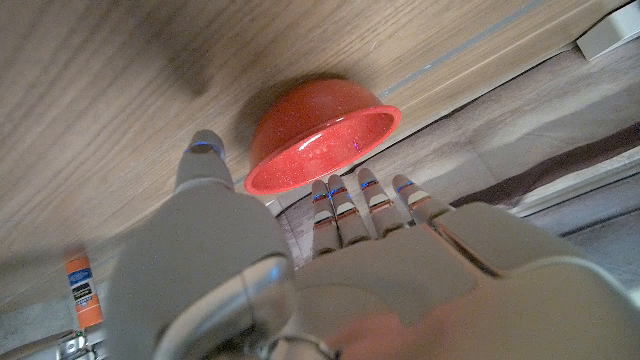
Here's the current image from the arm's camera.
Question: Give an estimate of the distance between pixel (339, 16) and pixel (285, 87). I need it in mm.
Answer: 64 millimetres

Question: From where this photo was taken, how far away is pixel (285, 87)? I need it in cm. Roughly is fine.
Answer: 18 centimetres

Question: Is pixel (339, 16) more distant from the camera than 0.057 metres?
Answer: Yes

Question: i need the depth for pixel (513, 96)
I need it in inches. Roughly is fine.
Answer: 17 inches

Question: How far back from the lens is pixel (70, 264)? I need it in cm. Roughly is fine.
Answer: 36 centimetres

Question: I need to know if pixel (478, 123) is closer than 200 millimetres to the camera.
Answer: No

